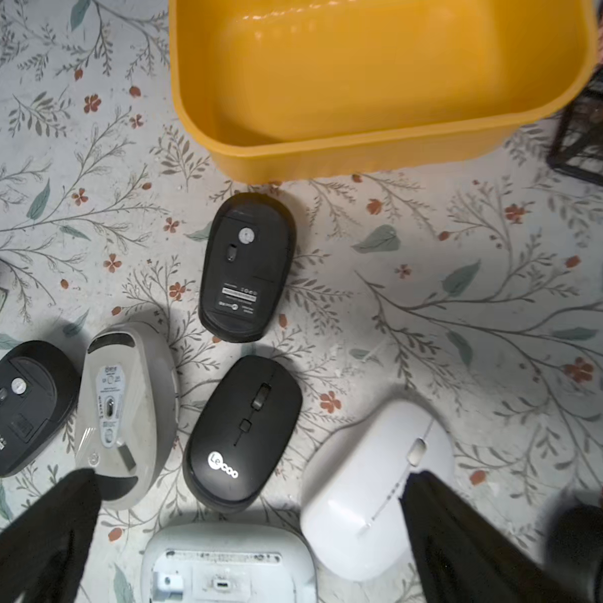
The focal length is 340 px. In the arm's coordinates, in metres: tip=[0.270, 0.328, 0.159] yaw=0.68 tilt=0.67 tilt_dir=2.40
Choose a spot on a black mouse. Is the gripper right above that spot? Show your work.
Black mouse: pixel (243, 432)
Going straight down, the gripper lands at: (278, 419)
Gap right in the picture ≈ -0.023 m
Gap up in the picture ≈ -0.007 m
Picture right, in the arm's axes = (cos(yaw), sin(yaw)) = (cos(0.68), sin(0.68)) = (0.778, 0.629)
Picture up, in the arm's axes = (-sin(yaw), cos(yaw)) = (-0.629, 0.778)
Move = gap right * picture right + gap up * picture up = -0.023 * (0.778, 0.629) + (-0.007) * (-0.629, 0.778) = (-0.013, -0.020) m
New position = tip + move = (0.270, 0.328) + (-0.013, -0.020) = (0.257, 0.308) m
Distance to move = sqrt((-0.013)^2 + (-0.020)^2) = 0.024 m
Lined up (within 0.02 m)? 0.024 >= 0.02, so no
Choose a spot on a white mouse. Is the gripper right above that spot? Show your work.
White mouse: pixel (377, 491)
Going straight down, the gripper lands at: (278, 419)
Gap right in the picture ≈ 0.058 m
Gap up in the picture ≈ -0.037 m
Picture right, in the arm's axes = (cos(yaw), sin(yaw)) = (cos(0.68), sin(0.68)) = (0.778, 0.629)
Picture up, in the arm's axes = (-sin(yaw), cos(yaw)) = (-0.629, 0.778)
Move = gap right * picture right + gap up * picture up = 0.058 * (0.778, 0.629) + (-0.037) * (-0.629, 0.778) = (0.068, 0.008) m
New position = tip + move = (0.270, 0.328) + (0.068, 0.008) = (0.338, 0.336) m
Distance to move = sqrt(0.068^2 + 0.008^2) = 0.068 m
Lined up (within 0.02 m)? 0.068 >= 0.02, so no
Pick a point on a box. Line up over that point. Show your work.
Box: pixel (377, 78)
Going straight down, the gripper lands at: (278, 419)
Gap right in the picture ≈ 0.077 m
Gap up in the picture ≈ 0.240 m
Picture right, in the arm's axes = (cos(yaw), sin(yaw)) = (cos(0.68), sin(0.68)) = (0.778, 0.629)
Picture up, in the arm's axes = (-sin(yaw), cos(yaw)) = (-0.629, 0.778)
Move = gap right * picture right + gap up * picture up = 0.077 * (0.778, 0.629) + 0.240 * (-0.629, 0.778) = (-0.091, 0.235) m
New position = tip + move = (0.270, 0.328) + (-0.091, 0.235) = (0.179, 0.563) m
Distance to move = sqrt((-0.091)^2 + 0.235^2) = 0.252 m
Lined up already (within 0.02 m)? 0.252 >= 0.02, so no
